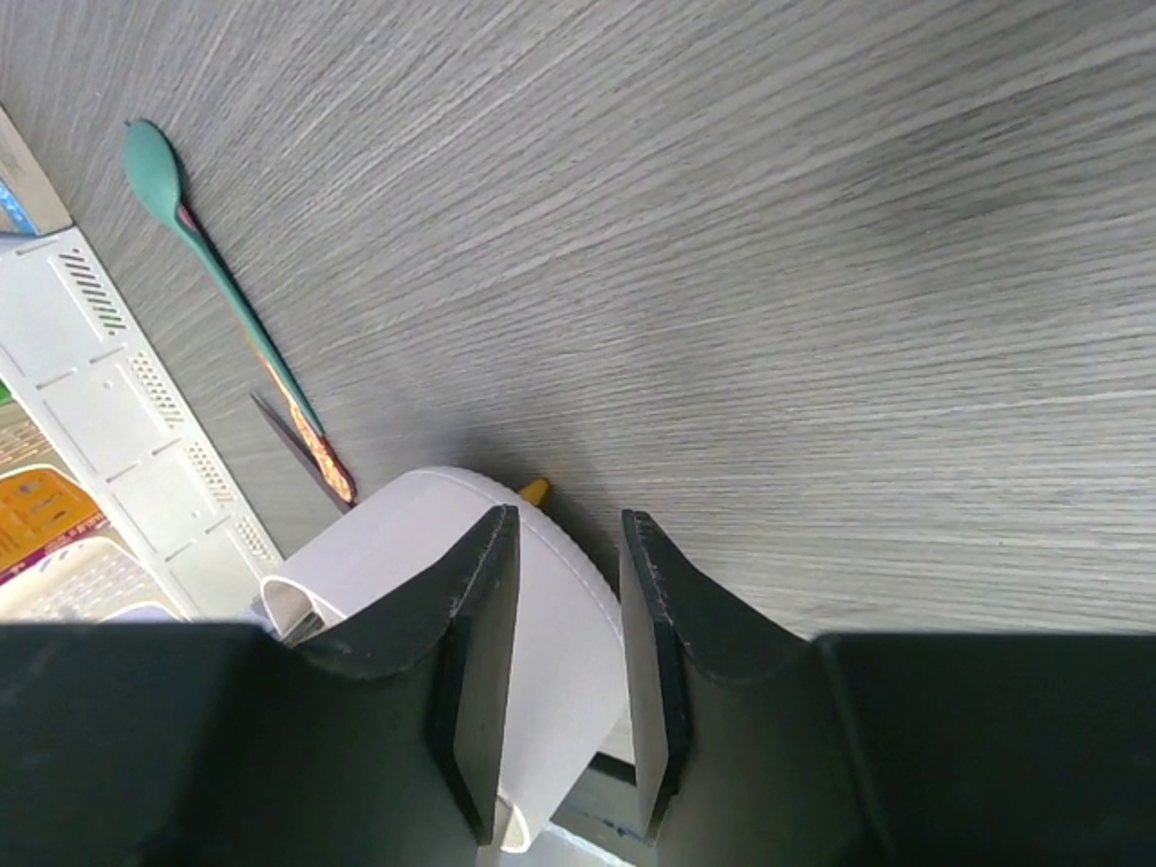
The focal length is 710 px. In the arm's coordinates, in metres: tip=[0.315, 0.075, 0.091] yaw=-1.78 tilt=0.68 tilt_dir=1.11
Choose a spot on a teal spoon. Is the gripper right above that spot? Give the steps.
Teal spoon: at (150, 161)
Going straight down, the gripper lands at: (743, 356)
Error right in the image ≈ -0.303 m
Error up in the image ≈ -0.009 m, after correcting for the viewing angle (in raw pixels, the point is above the landing spot)
Image right, in the arm's axes = (cos(yaw), sin(yaw)) = (cos(-1.78), sin(-1.78)) = (-0.208, -0.978)
Image up, in the arm's axes = (-sin(yaw), cos(yaw)) = (0.978, -0.208)
Move = error right × image right + error up × image up = -0.303 × (-0.208, -0.978) + (-0.009) × (0.978, -0.208) = (0.054, 0.298) m
New position = tip + move = (0.315, 0.075) + (0.054, 0.298) = (0.369, 0.373) m
Length of the move = √(0.054² + 0.298²) = 0.303 m
Lined up (within 0.02 m)? 0.303 ≥ 0.02, so no
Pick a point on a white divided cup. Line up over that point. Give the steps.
White divided cup: at (568, 672)
Going straight down, the gripper lands at: (743, 356)
Error right in the image ≈ -0.024 m
Error up in the image ≈ -0.124 m
Image right, in the arm's axes = (cos(yaw), sin(yaw)) = (cos(-1.78), sin(-1.78)) = (-0.208, -0.978)
Image up, in the arm's axes = (-sin(yaw), cos(yaw)) = (0.978, -0.208)
Move = error right × image right + error up × image up = -0.024 × (-0.208, -0.978) + (-0.124) × (0.978, -0.208) = (-0.116, 0.049) m
New position = tip + move = (0.315, 0.075) + (-0.116, 0.049) = (0.199, 0.124) m
Length of the move = √((-0.116)² + 0.049²) = 0.126 m
Lined up to begin with (within 0.02 m)? 0.126 ≥ 0.02, so no
